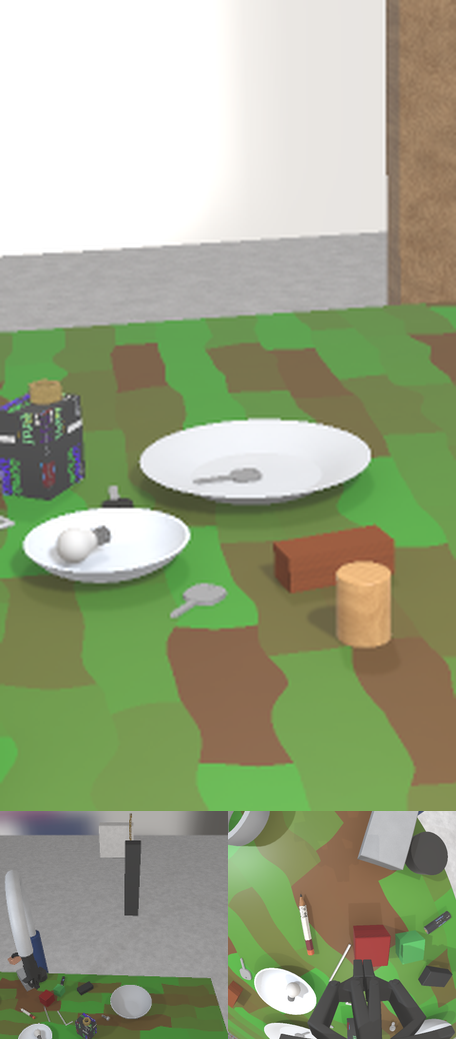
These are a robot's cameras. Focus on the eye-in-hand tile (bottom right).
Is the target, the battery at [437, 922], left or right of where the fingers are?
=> right
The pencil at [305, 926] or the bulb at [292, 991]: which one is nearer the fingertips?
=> the pencil
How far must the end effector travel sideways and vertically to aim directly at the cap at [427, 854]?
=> right by 3.4 inches; up by 4.3 inches
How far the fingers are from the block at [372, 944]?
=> 2.2 inches
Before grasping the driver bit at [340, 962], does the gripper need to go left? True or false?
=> true
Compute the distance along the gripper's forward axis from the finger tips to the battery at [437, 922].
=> 3.5 inches
